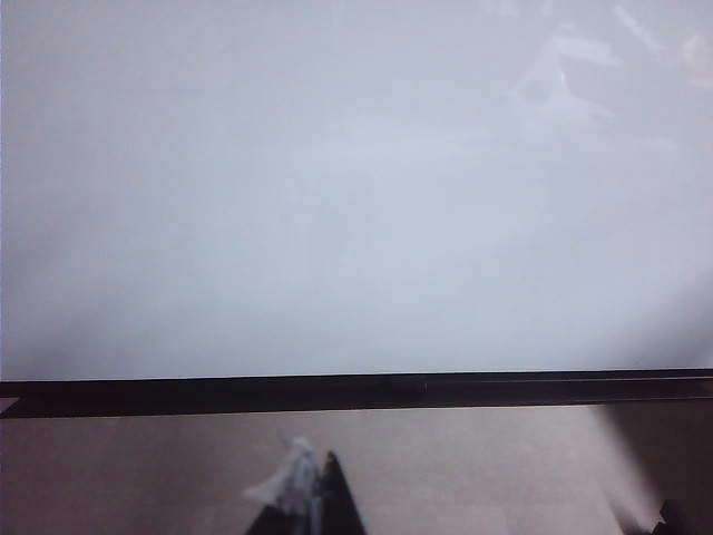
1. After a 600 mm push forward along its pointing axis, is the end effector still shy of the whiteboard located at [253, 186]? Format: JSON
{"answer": false}
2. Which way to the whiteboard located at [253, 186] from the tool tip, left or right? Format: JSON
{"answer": "left"}
